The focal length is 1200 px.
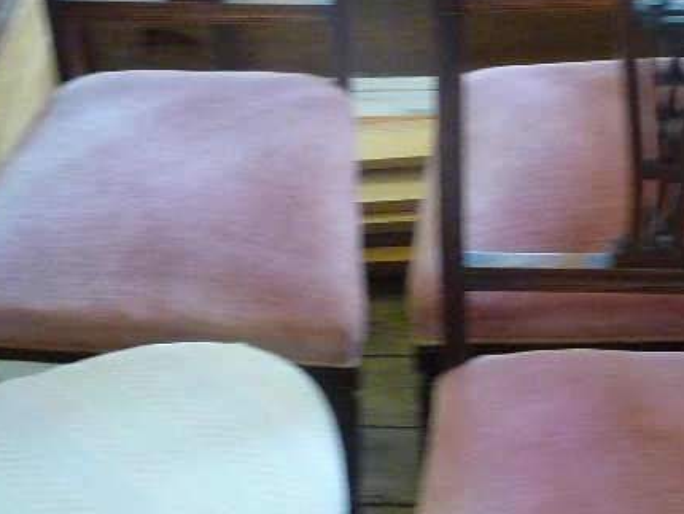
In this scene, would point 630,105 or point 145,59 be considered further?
point 145,59

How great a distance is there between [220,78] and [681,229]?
68cm

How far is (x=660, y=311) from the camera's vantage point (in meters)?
1.20

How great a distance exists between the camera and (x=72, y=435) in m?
1.06

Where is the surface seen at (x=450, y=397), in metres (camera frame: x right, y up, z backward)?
(0.10, -0.13, -1.13)

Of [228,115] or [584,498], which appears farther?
[228,115]

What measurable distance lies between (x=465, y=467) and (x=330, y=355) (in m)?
0.22

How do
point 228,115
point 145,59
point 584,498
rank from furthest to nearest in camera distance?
point 145,59 > point 228,115 > point 584,498

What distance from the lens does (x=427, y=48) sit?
90.3 inches

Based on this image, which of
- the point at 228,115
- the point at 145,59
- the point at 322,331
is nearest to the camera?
the point at 322,331

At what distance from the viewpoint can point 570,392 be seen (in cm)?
109

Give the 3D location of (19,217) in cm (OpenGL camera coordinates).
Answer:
(-35, 4, -129)

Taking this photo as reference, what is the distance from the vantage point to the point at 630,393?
3.55ft

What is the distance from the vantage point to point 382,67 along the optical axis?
2.31 meters

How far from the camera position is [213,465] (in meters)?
1.03

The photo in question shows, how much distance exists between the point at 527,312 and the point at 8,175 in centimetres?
61

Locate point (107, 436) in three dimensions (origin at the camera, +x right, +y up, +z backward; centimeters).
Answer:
(-21, -16, -106)

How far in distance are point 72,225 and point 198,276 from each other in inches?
6.3

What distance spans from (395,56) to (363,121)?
0.22 meters

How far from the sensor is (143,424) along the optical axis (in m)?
1.07

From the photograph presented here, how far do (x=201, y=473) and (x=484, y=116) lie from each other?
0.60m

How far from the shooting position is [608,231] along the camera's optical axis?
4.05 ft

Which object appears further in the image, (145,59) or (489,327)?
(145,59)
